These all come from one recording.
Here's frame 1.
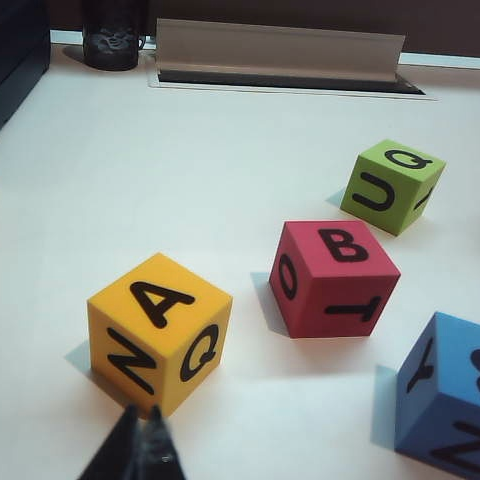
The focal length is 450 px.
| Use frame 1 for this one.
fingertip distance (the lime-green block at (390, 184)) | 31.1 centimetres. |
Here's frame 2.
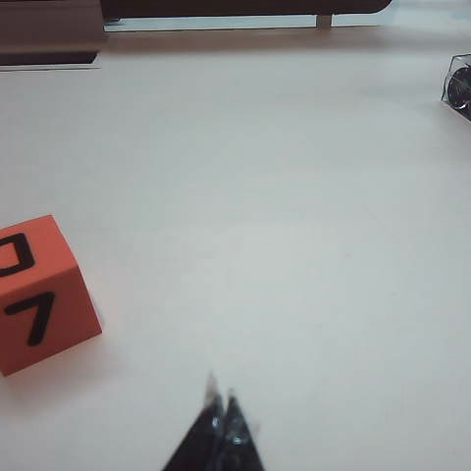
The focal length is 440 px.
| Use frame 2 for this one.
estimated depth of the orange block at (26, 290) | 20.6 centimetres. |
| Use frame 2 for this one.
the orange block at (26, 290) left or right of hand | Left. |
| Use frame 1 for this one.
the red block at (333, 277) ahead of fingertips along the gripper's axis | 13.6 centimetres. |
